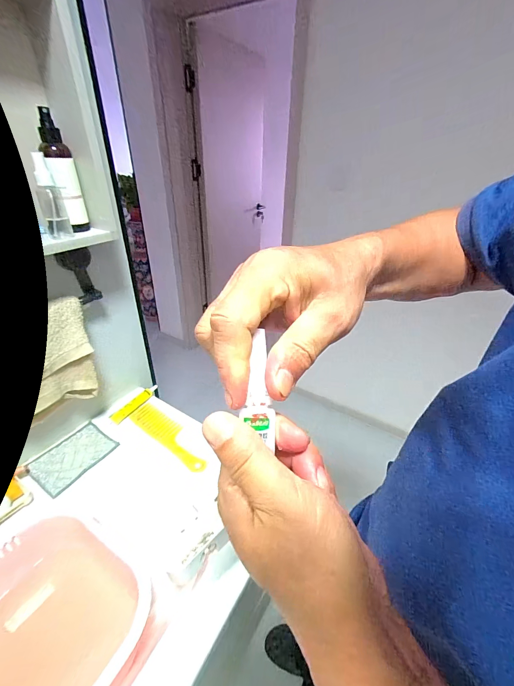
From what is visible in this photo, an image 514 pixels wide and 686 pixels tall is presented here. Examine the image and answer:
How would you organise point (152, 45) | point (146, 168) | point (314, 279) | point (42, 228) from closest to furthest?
point (314, 279) → point (42, 228) → point (152, 45) → point (146, 168)

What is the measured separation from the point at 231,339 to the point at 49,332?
0.485 metres

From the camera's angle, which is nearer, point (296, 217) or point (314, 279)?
point (314, 279)

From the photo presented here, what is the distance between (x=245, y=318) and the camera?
0.536ft

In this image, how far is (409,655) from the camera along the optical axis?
14.6 cm

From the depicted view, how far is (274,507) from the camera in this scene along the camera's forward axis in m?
0.142

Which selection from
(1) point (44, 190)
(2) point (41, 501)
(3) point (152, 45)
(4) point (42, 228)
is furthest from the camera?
(3) point (152, 45)

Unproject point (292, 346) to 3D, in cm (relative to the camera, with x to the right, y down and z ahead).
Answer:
(2.0, 0.2, 17.8)

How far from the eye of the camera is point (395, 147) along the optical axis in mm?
377

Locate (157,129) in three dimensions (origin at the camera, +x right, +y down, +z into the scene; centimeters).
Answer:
(-43.2, -92.8, 132.9)

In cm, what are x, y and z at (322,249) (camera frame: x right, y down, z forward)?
(4.3, -6.2, 20.1)

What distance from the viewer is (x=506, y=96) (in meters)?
0.310

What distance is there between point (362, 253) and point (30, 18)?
0.567 meters

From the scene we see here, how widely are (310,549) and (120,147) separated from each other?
204.6cm

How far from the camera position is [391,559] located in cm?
24.9

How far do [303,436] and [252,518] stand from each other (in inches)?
2.02

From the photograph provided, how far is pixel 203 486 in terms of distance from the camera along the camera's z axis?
1.912ft

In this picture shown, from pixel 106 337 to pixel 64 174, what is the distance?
35.6cm

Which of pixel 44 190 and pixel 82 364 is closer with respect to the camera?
pixel 44 190

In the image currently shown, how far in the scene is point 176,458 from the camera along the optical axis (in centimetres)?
61.9

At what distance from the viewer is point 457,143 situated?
0.359m

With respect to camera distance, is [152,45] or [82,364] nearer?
[82,364]
